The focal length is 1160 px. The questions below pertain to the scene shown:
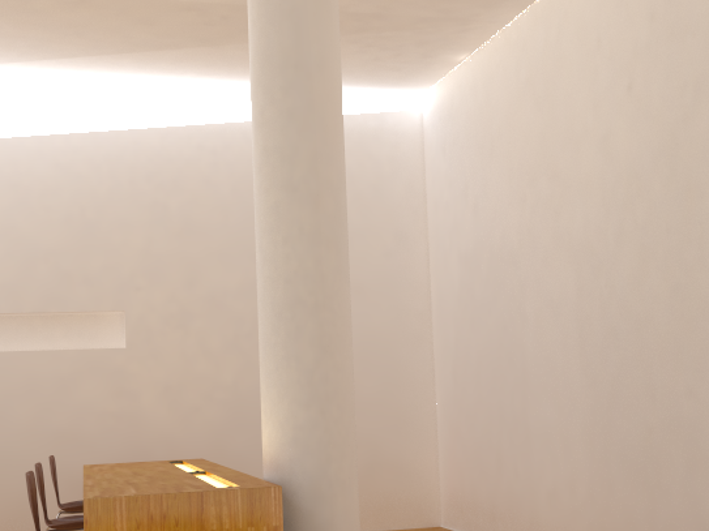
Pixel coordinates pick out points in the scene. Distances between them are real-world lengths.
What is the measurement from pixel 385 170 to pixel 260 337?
3649 mm

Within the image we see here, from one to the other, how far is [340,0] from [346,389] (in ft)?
8.12

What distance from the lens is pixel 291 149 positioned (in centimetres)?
521

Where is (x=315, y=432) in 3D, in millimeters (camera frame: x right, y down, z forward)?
(-171, 732, 5057)

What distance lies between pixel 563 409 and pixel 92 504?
2824mm

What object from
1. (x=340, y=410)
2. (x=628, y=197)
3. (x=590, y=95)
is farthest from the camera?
(x=590, y=95)

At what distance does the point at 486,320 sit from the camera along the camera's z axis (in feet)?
24.4

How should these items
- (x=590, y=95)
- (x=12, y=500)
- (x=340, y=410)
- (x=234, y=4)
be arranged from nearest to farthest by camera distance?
1. (x=340, y=410)
2. (x=590, y=95)
3. (x=234, y=4)
4. (x=12, y=500)

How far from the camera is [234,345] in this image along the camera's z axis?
8265mm

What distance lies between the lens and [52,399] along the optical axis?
313 inches

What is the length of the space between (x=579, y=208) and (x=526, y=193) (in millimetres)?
742

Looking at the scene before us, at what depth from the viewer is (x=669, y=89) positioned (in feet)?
16.7

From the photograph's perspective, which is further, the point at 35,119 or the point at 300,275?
the point at 35,119

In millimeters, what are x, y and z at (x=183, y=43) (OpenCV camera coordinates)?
(-1060, -1377, 7280)

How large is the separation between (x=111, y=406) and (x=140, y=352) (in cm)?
42

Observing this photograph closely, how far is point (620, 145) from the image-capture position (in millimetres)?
5558

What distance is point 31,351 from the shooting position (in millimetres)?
7948

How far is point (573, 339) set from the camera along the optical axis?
6111 mm

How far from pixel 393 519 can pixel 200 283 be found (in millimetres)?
2203

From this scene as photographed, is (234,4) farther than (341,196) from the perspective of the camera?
Yes

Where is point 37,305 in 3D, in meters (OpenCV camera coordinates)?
(-2.17, 0.28, 8.00)

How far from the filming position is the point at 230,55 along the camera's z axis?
7557 mm

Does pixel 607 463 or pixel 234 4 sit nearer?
pixel 607 463
